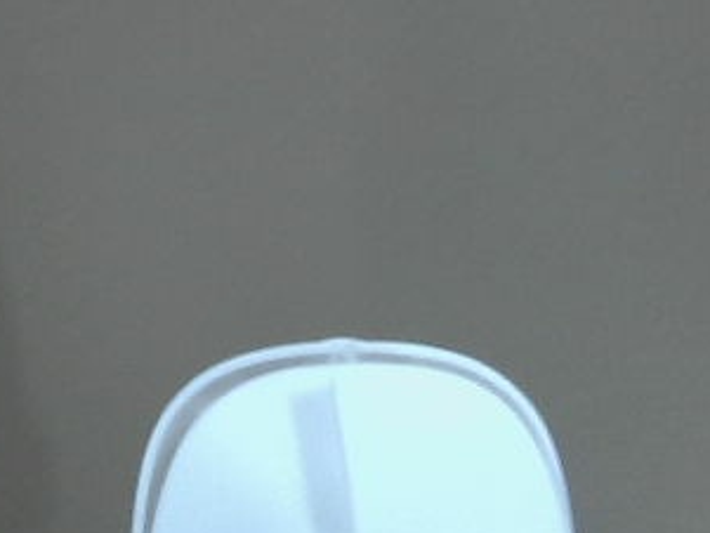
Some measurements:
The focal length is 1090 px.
What is the true 3D distance from the point at (496, 206) to the point at (133, 218)?
(a) 0.315 m
(b) 0.090 m
(c) 0.136 m
(d) 0.207 m
(b)
If I'm looking through this camera, how far away is the point at (562, 15)?
(a) 0.154 m
(b) 0.278 m
(b)
Estimate the real-world distance between the point at (562, 15) and the point at (123, 208).
(a) 0.071 m
(b) 0.363 m
(c) 0.122 m
(d) 0.210 m
(c)
What depth would a depth sensor at the camera report for the point at (123, 208)?
(a) 0.050 m
(b) 0.520 m
(c) 0.238 m
(d) 0.108 m
(c)
What's the camera depth reading for the point at (496, 206)?
(a) 0.271 m
(b) 0.124 m
(c) 0.057 m
(a)
